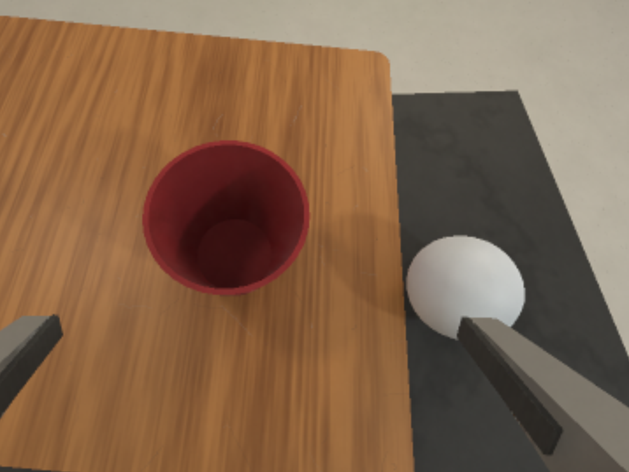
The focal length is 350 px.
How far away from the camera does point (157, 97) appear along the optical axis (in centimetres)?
29.4

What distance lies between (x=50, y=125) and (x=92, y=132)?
0.04m

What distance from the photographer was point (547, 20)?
1344 mm

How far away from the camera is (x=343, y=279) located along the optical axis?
0.27 m

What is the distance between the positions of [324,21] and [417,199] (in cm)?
113.3

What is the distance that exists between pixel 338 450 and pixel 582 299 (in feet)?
0.71

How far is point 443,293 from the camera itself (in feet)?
0.73

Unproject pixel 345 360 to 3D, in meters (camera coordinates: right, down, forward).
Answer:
(0.019, 0.084, 0.254)

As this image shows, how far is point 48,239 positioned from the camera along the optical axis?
24.1cm

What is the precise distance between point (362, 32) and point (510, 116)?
103.0 cm

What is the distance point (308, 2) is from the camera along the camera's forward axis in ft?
3.96

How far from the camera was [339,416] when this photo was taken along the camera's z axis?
0.24 meters

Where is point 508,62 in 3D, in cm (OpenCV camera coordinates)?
(63.7, -58.9, 124.7)

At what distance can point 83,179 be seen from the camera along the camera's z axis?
0.26m
